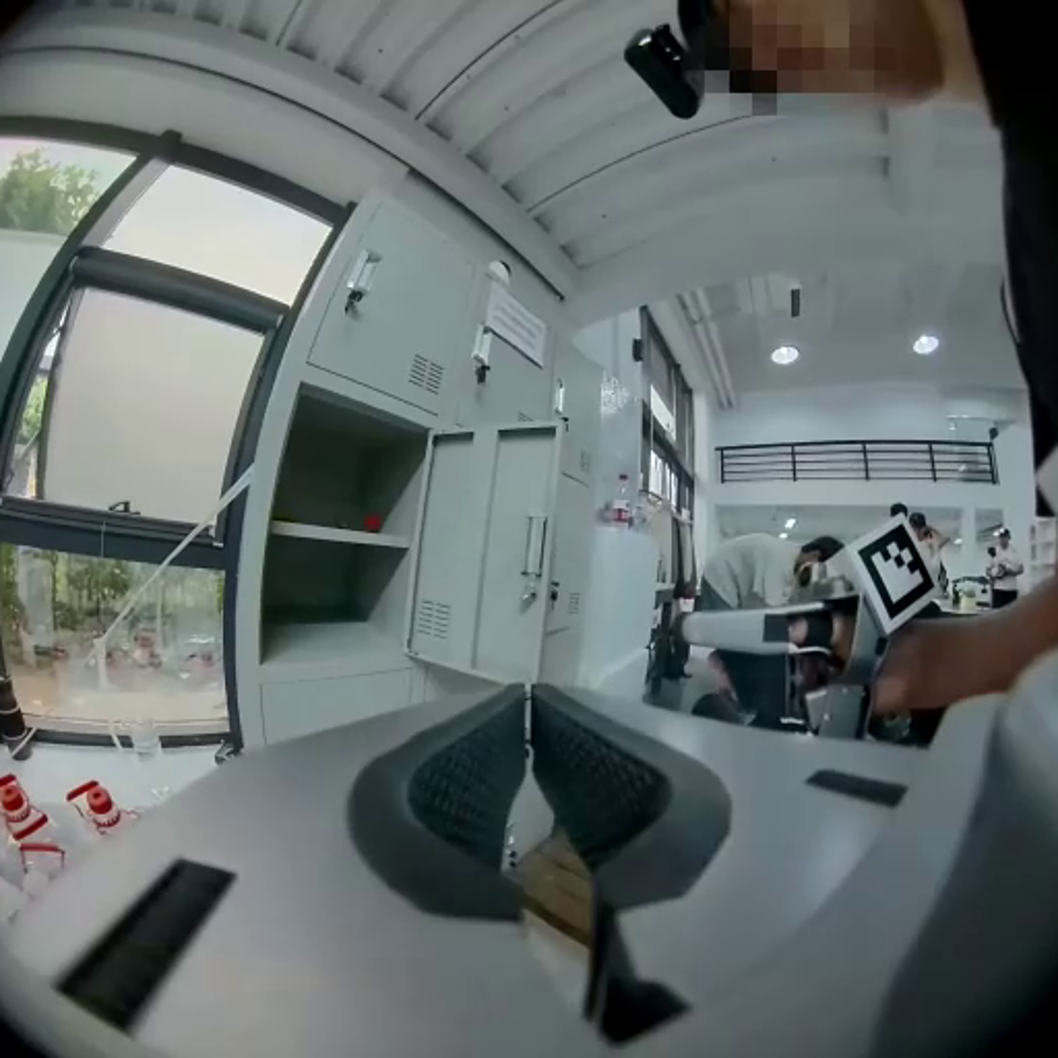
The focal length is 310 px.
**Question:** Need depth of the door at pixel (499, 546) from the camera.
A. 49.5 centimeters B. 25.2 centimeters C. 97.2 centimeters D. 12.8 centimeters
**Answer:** A.

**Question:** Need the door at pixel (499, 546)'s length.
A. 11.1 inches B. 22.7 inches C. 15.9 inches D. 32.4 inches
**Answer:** C.

